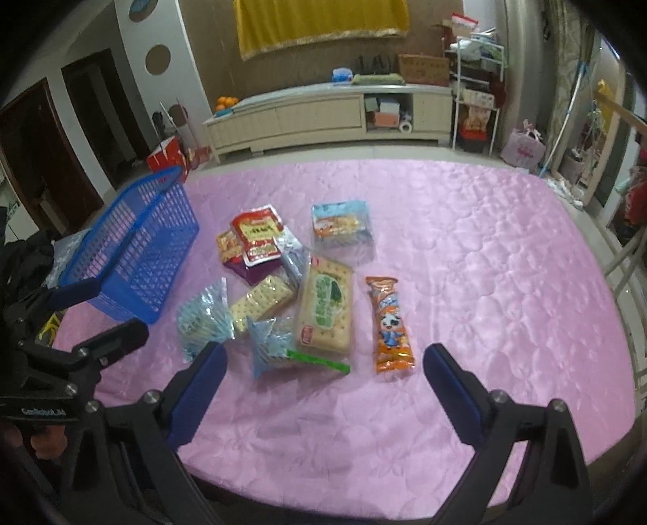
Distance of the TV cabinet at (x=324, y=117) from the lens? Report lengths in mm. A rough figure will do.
Estimated at 1334 millimeters.
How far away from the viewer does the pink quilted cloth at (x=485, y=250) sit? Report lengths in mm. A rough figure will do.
Maybe 287 millimeters.
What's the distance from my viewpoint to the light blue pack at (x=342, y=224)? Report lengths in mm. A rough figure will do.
Depth: 307 millimeters.
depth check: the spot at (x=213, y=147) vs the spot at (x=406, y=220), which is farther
The spot at (x=213, y=147) sits farther back.
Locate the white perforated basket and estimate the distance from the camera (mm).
I can't spot any white perforated basket.
